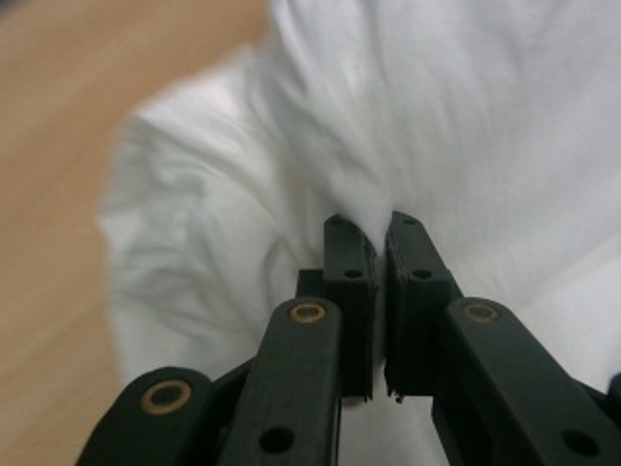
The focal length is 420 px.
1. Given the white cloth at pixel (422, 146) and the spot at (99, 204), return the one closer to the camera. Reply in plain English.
Weighing the white cloth at pixel (422, 146) against the spot at (99, 204) for camera distance, the nearer is the white cloth at pixel (422, 146).
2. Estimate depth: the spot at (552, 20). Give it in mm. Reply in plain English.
The camera is separated from the spot at (552, 20) by 135 mm.
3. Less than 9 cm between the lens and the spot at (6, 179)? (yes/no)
no
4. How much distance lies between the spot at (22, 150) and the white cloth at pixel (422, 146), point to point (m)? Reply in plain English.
Measured point to point, the spot at (22, 150) and the white cloth at pixel (422, 146) are 0.175 m apart.
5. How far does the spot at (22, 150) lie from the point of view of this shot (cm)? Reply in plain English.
Measured from the camera, the spot at (22, 150) is 19.0 cm away.
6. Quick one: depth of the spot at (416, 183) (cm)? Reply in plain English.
The distance from the camera to the spot at (416, 183) is 11.5 cm.
